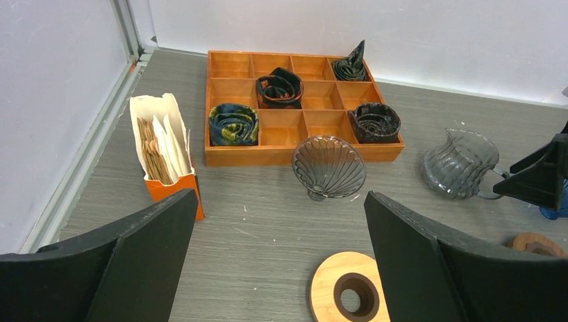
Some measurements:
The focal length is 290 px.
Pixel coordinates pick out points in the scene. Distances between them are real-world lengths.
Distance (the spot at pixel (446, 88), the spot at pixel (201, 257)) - 28 in
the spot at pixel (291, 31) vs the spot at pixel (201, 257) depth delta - 9 in
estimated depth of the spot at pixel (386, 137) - 19 in
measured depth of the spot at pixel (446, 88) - 29 in
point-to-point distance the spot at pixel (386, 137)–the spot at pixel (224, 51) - 15 in
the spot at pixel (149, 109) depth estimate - 15 in
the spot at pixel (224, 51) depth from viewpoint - 24 in
